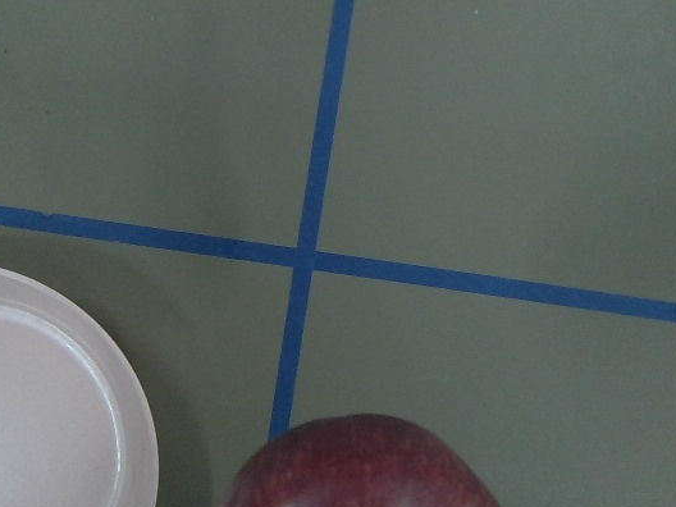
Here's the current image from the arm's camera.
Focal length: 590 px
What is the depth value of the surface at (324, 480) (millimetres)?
146 millimetres

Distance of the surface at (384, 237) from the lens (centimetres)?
31.2 centimetres

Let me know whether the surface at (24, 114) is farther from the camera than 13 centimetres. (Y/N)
Y

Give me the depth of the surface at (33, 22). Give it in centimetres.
29.8 centimetres

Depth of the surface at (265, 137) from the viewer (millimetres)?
306 millimetres

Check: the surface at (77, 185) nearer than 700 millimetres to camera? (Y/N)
Y

